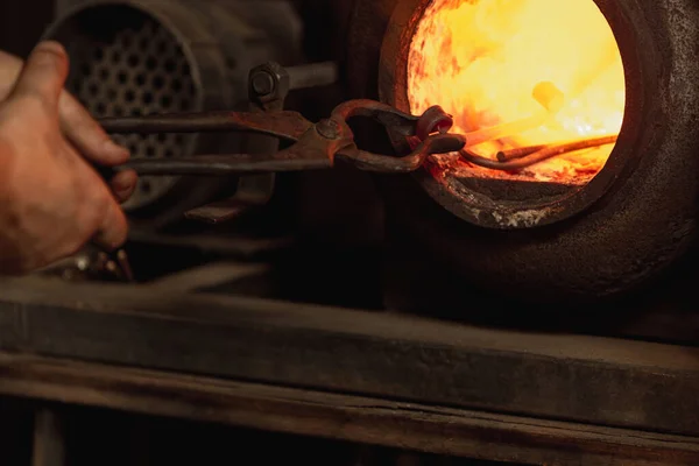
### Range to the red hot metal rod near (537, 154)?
around 56.7 in

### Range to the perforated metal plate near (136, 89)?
around 70.9 in

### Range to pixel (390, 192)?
around 58.8 in

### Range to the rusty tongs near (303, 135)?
around 51.8 in

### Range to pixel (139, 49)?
around 70.4 in

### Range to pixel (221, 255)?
around 72.7 in

